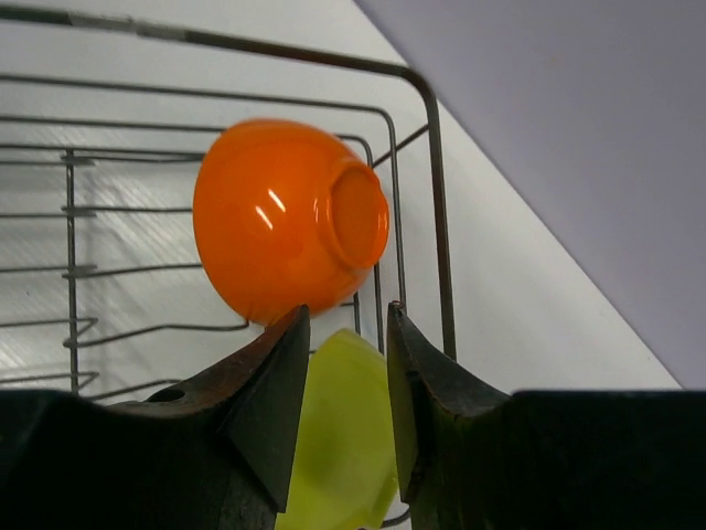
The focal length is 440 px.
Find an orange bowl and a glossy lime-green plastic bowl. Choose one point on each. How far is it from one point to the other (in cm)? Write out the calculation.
Orange bowl: at (292, 214), depth ≈ 19.8 cm
Glossy lime-green plastic bowl: at (344, 477), depth ≈ 18.4 cm
Difference across the image ≈ 11.6 cm
Depth difference = 19.8 - 18.4 = 1.4 cm
Distance = √(difference across the image² + depth difference²) = √(11.6² + 1.4²) = 11.7 cm
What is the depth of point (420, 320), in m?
0.337
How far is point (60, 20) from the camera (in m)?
0.175
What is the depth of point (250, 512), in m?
0.082
